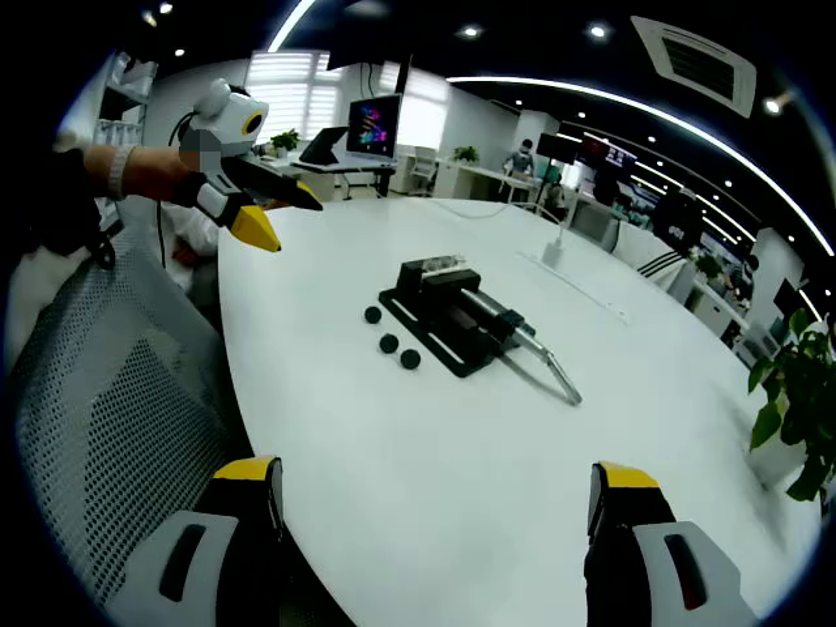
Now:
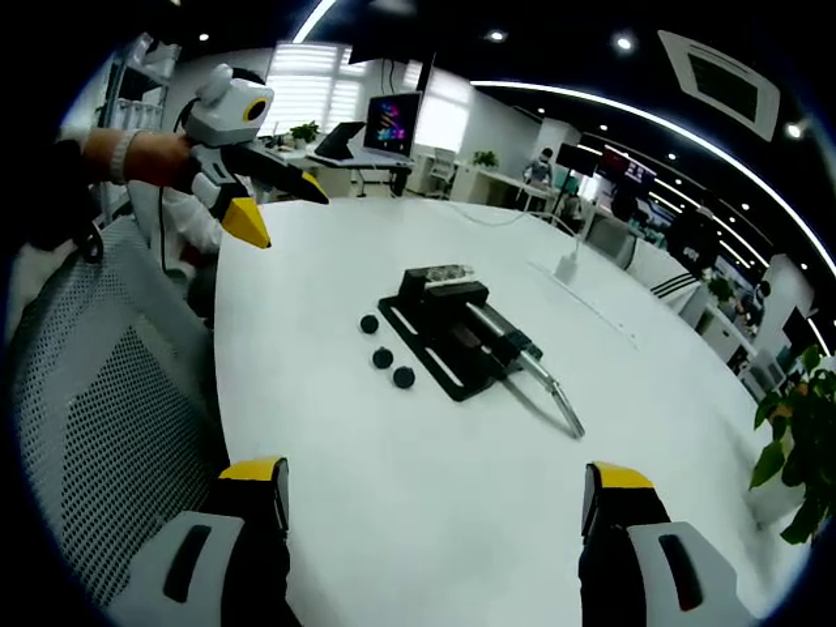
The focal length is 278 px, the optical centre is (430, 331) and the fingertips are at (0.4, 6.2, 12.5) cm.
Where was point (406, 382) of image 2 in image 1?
[413, 363]
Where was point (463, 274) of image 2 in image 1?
[455, 264]
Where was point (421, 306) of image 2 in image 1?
[419, 295]
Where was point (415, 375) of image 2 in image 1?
[420, 356]
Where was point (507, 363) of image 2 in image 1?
[503, 340]
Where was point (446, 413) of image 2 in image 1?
[449, 390]
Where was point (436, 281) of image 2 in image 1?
[432, 271]
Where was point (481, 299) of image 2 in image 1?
[474, 285]
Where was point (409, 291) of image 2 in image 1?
[407, 283]
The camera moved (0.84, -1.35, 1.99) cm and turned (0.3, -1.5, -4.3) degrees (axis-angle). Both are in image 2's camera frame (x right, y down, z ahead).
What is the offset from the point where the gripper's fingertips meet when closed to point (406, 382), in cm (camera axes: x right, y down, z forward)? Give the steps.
Same point in image 1: (413, 363)
Lens distortion: small
Corrected for the turn = (413, 363) rotated by (-0.3, 1.5, 4.3) degrees = (418, 363)
Disparity in y = 363 - 382 = -19 px
Pixels from centre = 363 - 331 = 32 px
Depth = (focal length * move down - pixels from centre * move ahead) / disparity = (278 * (-1.35) - 32 * 1.99) / (-19) = (-375.3 - 63.68) / (-19) = -438.98 / (-19) = 23.1 cm
Right of the camera = (x - centre x) * depth / focal length = (406 - 430) * 23.1 / 278 = -2.0 cm
Down from the camera = (y - centre y) * depth / focal length = (382 - 331) * 23.1 / 278 = 4.2 cm
Offset = (right, down, depth) - fingertips = (-2.0, 4.2, 23.1) - (0.4, 6.2, 12.5) = (-2.4, -2.0, 10.6) cm
Would closing now pinch that exact spot? no
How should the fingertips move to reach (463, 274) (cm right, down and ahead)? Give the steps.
Same point in image 1: (455, 264)
Lens distortion: small
Corrected for the turn = (455, 264) rotated by (-0.3, 1.5, 4.3) degrees = (467, 268)
Disparity in y = 268 - 274 = -6 px, too small to triangulate
Depth by eye ~ 31.0 cm
Right of the camera = (x - centre x) * depth / focal length = (463 - 430) * 31.0 / 278 = 3.7 cm
Down from the camera = (y - centre y) * depth / focal length = (274 - 331) * 31.0 / 278 = -6.4 cm
Offset = (right, down, depth) - fingertips = (3.7, -6.4, 31.0) - (0.4, 6.2, 12.5) = (3.3, -12.6, 18.5) cm
Would closing now pinch that exact spot? no
